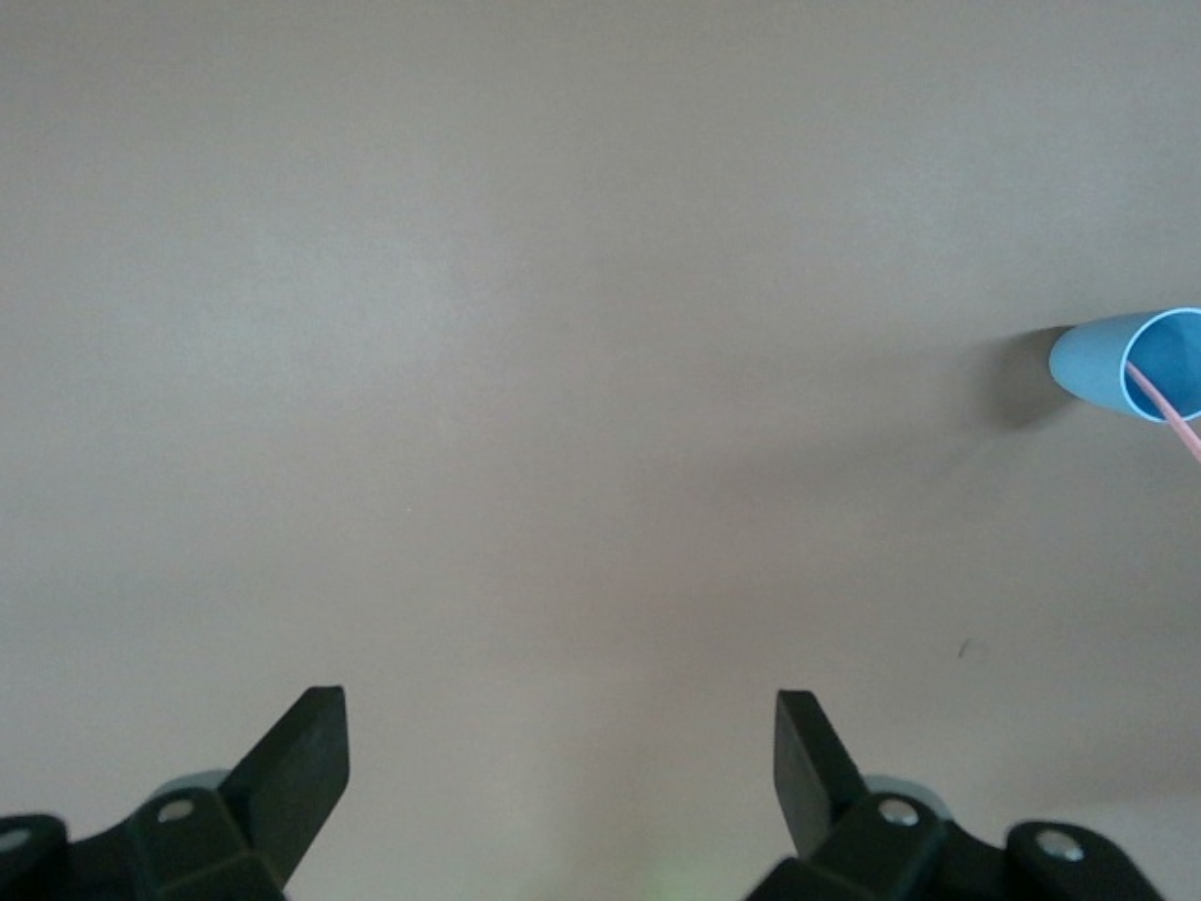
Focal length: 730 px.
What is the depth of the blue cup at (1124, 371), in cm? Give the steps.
Actual span ≈ 7.1 cm
Edge pixels: (1124, 316), (1124, 412)
Apparent span = 412 − 316 = 96 px
Depth = focal length × actual span / apparent span = 730 × 7.1 / 96 = 54.0 cm
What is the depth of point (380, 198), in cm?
57.1
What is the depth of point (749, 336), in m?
0.589
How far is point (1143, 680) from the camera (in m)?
0.641
